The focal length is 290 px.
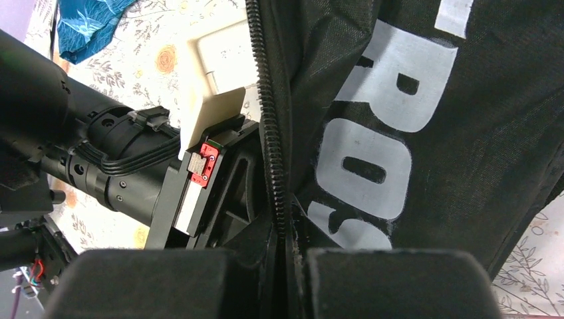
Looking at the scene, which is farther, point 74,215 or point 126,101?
point 74,215

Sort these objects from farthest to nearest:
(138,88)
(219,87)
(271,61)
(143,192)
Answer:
(138,88)
(143,192)
(219,87)
(271,61)

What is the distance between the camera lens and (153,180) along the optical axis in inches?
5.74

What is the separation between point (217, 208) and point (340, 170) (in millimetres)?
123

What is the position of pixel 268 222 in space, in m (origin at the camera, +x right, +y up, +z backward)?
(-0.006, -0.021, -0.100)

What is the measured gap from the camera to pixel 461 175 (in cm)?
20.6

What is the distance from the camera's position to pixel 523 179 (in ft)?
0.63

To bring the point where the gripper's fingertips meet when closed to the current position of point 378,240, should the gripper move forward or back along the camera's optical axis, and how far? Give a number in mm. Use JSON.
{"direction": "forward", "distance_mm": 80}

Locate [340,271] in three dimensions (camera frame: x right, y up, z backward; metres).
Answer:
(0.006, -0.012, -0.032)

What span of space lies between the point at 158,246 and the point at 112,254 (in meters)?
0.12

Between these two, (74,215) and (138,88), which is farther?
(74,215)

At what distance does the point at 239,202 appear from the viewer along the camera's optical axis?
0.477 ft

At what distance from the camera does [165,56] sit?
0.37m

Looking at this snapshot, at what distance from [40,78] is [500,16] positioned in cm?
26.4

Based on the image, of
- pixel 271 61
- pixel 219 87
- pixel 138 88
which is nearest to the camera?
pixel 271 61

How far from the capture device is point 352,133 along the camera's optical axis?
0.750ft

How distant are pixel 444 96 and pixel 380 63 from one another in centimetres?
5.2

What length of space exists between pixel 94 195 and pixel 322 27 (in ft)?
0.49

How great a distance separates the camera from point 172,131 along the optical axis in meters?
0.16

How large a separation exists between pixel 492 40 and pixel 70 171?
272mm

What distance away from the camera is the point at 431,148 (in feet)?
0.70

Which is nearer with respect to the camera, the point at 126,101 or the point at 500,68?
the point at 500,68

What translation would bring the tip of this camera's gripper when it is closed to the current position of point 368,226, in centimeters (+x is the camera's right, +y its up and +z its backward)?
(6.8, -3.3, -8.2)

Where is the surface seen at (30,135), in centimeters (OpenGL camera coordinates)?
(-11.6, 1.2, -13.0)

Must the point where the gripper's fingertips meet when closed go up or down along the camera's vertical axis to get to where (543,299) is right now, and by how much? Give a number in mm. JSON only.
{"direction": "down", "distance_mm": 76}

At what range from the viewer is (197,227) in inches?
5.39

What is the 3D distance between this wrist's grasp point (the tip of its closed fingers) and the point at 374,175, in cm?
10.6
